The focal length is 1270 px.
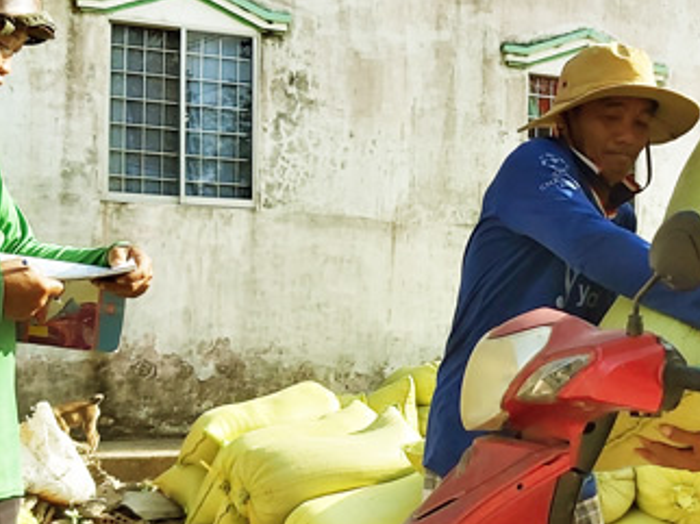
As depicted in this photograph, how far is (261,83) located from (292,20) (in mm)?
633

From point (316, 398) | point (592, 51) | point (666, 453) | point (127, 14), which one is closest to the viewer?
point (666, 453)

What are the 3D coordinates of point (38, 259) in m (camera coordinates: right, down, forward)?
(-0.70, 0.00, 2.97)

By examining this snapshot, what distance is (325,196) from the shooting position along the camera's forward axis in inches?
455

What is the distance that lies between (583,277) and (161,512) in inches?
238

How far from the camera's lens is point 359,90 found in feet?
38.4

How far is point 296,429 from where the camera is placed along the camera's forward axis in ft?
23.9

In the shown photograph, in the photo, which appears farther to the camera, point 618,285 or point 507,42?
point 507,42

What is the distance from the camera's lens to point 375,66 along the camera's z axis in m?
11.8

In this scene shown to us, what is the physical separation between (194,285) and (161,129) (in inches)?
54.7

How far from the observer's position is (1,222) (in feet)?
10.7

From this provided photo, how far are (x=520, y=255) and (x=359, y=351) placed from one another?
29.0 feet

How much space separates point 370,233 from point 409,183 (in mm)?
605

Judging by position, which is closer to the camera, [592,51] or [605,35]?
[592,51]

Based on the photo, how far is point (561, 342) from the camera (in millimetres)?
2166

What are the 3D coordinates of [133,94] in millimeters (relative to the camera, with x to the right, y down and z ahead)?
(-1825, -1410, 11243)

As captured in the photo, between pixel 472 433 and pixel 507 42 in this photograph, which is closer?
pixel 472 433

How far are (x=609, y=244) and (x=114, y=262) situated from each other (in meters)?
1.24

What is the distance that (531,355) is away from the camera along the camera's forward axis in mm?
2160

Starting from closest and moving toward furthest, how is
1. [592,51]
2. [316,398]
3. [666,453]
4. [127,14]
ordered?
[666,453]
[592,51]
[316,398]
[127,14]

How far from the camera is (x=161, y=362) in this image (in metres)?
10.9

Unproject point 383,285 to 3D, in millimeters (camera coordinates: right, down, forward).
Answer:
(312, 221, 11700)

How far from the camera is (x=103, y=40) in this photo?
11025mm
